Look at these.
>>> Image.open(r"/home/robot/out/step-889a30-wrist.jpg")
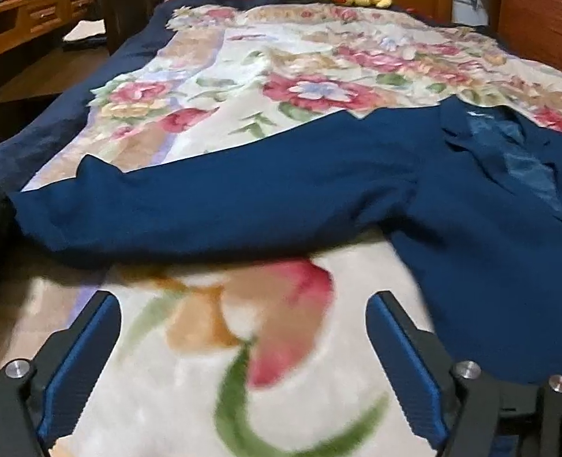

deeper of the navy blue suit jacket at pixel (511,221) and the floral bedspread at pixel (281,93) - the floral bedspread
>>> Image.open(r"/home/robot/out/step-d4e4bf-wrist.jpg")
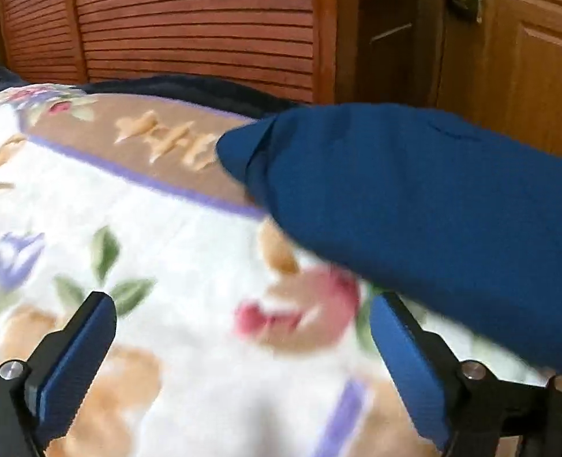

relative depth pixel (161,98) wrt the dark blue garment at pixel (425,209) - 25 cm
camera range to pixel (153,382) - 22 cm
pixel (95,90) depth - 57 cm
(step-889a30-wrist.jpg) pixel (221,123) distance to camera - 41 cm
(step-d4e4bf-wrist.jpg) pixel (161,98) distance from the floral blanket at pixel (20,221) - 27 cm
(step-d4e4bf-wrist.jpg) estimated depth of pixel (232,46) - 53 cm
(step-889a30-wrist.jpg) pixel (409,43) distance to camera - 92 cm
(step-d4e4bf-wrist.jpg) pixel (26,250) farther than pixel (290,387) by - 10 cm
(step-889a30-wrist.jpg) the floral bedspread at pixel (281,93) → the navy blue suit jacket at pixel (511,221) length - 36 cm
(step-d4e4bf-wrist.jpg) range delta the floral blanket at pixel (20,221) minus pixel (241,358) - 11 cm
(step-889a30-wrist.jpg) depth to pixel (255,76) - 54 cm
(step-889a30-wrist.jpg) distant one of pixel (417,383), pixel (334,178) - pixel (334,178)
